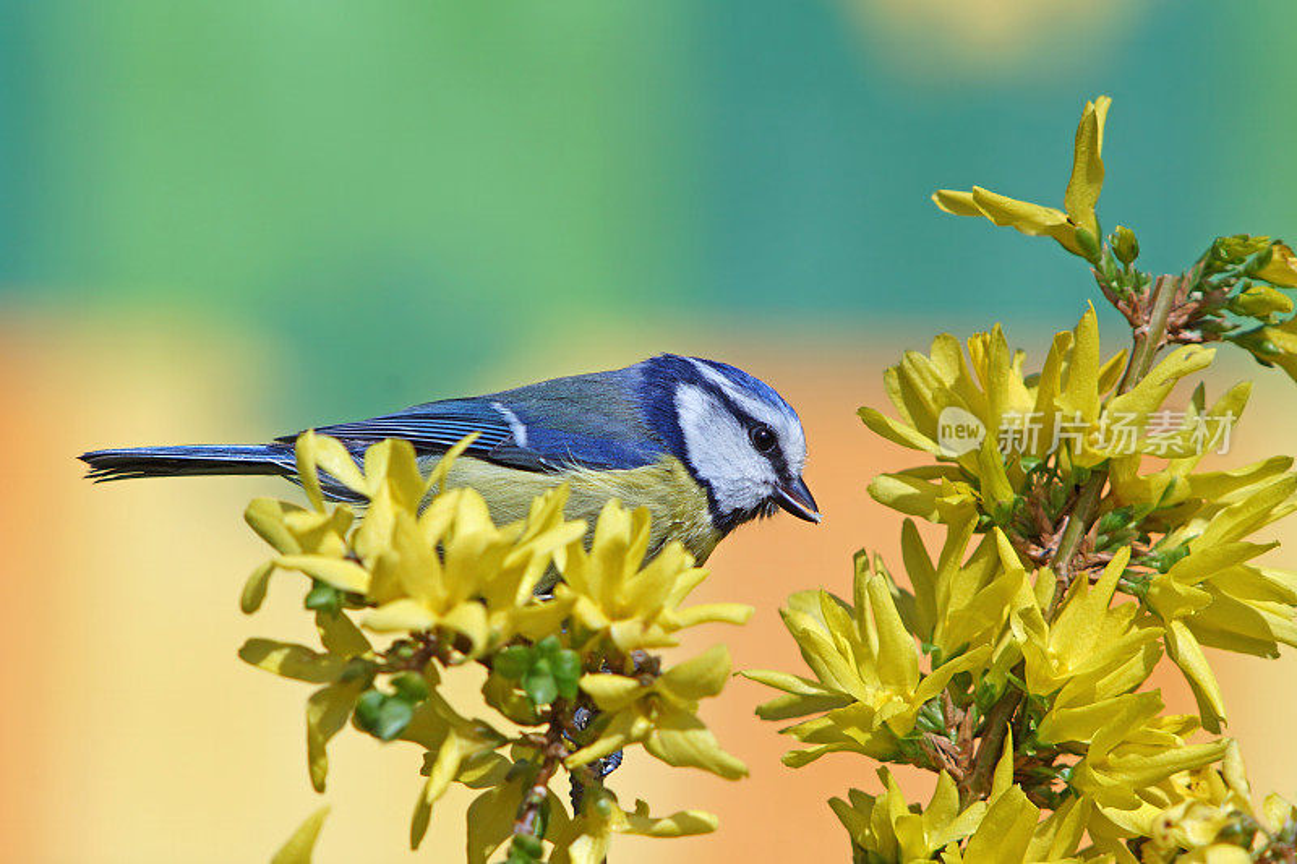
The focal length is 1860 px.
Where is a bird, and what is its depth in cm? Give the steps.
Location: (579, 444)
Endpoints: (80, 457), (800, 451)
Apparent size = sqrt((800 - 80)^2 + (457 - 451)^2) = 720 px
Real size ≈ 11.1 cm
Distance = focal length * real size / apparent size = 1860 * 11.1 / 720 = 28.7 cm
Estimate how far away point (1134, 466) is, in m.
0.165
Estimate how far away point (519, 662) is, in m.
0.144
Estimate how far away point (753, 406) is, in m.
0.287
